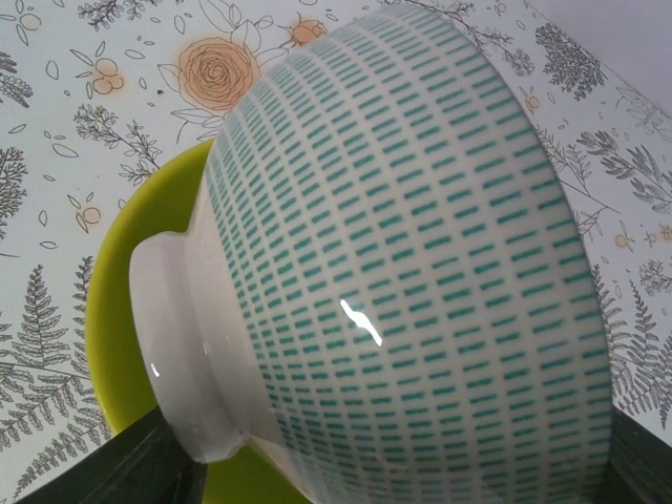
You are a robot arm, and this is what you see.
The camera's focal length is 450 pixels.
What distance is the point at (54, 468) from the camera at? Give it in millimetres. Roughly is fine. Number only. 194
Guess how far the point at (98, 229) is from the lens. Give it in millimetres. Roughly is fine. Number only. 210
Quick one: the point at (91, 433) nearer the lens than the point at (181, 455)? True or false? False
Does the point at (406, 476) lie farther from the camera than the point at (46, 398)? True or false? False
